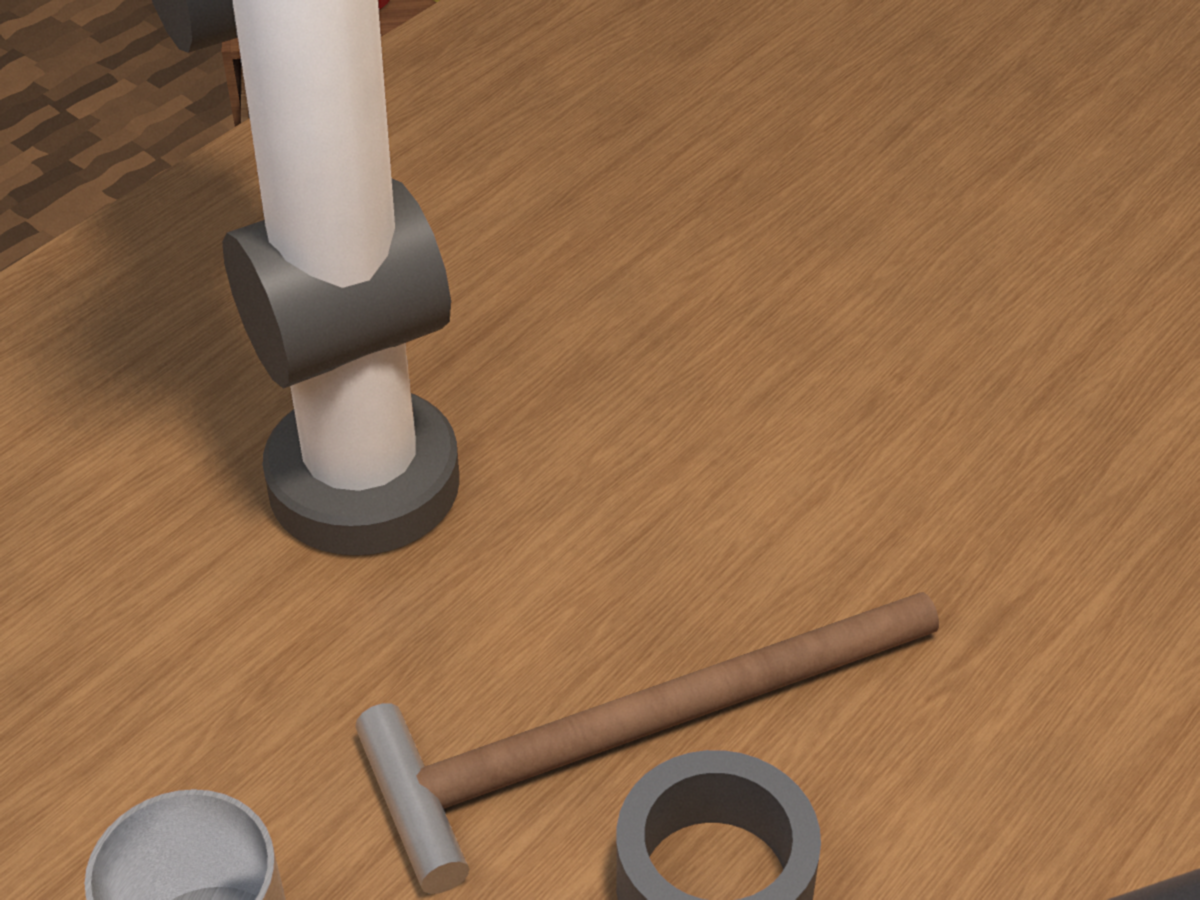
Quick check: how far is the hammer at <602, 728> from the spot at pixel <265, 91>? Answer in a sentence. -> Measured point to point, the hammer at <602, 728> and the spot at pixel <265, 91> are 385 mm apart.
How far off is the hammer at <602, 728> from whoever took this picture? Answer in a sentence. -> The z-distance from the camera to the hammer at <602, 728> is 1041 mm.
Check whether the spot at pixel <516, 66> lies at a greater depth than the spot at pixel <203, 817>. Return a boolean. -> True
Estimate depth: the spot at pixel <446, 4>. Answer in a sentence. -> The distance between the lens and the spot at pixel <446, 4> is 1578 mm.
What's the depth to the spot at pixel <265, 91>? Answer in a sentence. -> The spot at pixel <265, 91> is at a depth of 936 mm.
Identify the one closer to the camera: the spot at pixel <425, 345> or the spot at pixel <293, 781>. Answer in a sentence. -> Comparing how far the spot at pixel <425, 345> and the spot at pixel <293, 781> are from the camera, the nearer is the spot at pixel <293, 781>.
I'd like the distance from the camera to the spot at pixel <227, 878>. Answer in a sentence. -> The estimated depth of the spot at pixel <227, 878> from the camera is 988 mm.
